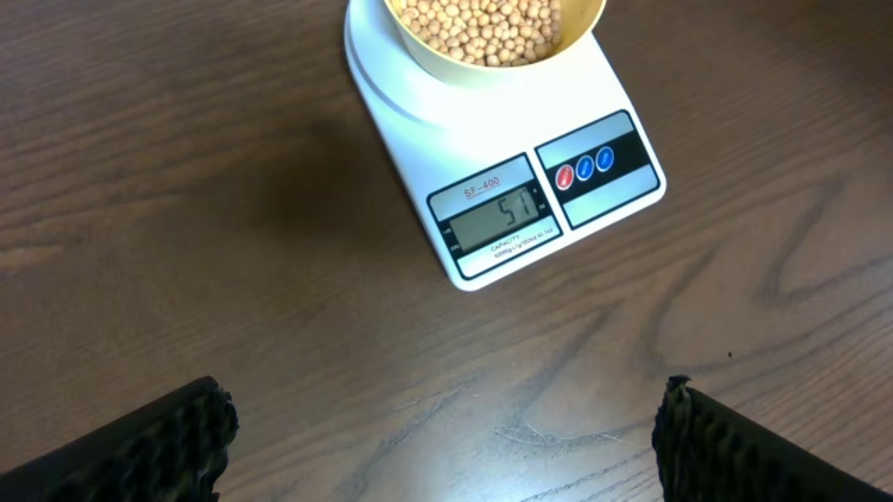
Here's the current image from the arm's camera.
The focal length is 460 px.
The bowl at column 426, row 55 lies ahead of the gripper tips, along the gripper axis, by 7.0 inches.
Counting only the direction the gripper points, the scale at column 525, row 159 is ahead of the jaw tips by 7.8 inches.
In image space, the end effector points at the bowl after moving up.
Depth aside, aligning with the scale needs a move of 1.8 inches to the right and 0.1 inches up.
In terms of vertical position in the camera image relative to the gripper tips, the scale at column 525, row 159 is further up.
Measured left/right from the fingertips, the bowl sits 0.5 inches to the left.
